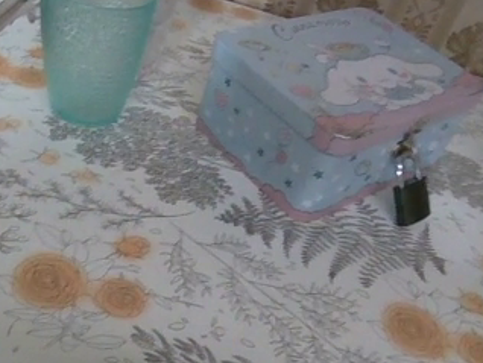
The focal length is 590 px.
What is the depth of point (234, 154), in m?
0.428
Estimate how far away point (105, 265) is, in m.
0.342
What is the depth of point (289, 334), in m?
0.332
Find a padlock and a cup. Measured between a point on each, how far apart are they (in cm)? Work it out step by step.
Padlock: pixel (412, 193), depth ≈ 41.1 cm
Cup: pixel (96, 37), depth ≈ 36.8 cm
Difference in the image plane ≈ 23.5 cm
Depth difference = 41.1 - 36.8 = 4.3 cm
Straight-line distance = √(difference in the image plane² + depth difference²) = √(23.5² + 4.3²) = 23.9 cm
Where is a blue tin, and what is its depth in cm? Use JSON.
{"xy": [327, 90], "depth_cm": 38.3}
